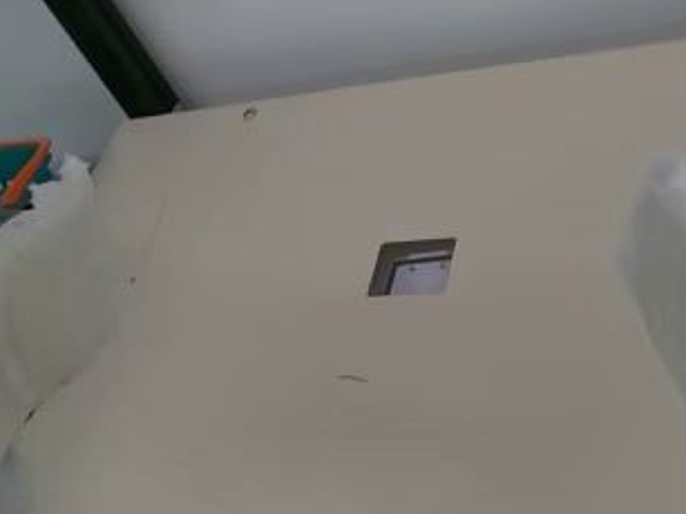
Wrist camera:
**Question:** What's the distance to the spot at column 374, row 492 from the camera position?
A) 0.323 m
B) 0.543 m
**Answer:** B

**Question:** How far from the camera would you say the spot at column 235, row 108 is?
A) 3.494 m
B) 0.879 m
C) 0.441 m
D) 1.752 m
**Answer:** B

**Question:** From the camera, how far is the spot at column 146, row 501?
A) 0.936 m
B) 0.611 m
**Answer:** B

**Question:** Can you estimate how far the spot at column 494, row 32 is from the spot at column 374, row 492?
A) 0.101 m
B) 0.922 m
C) 0.211 m
D) 0.442 m
**Answer:** D

**Question:** Verify: the spot at column 30, row 479 has smaller depth from the camera than the spot at column 503, row 59.
A) Yes
B) No
**Answer:** A

**Question:** Is the spot at column 494, row 32 at less than 0.41 m from the camera?
A) No
B) Yes
**Answer:** A

**Question:** The spot at column 434, row 132: less than 0.6 m from camera?
A) Yes
B) No
**Answer:** B

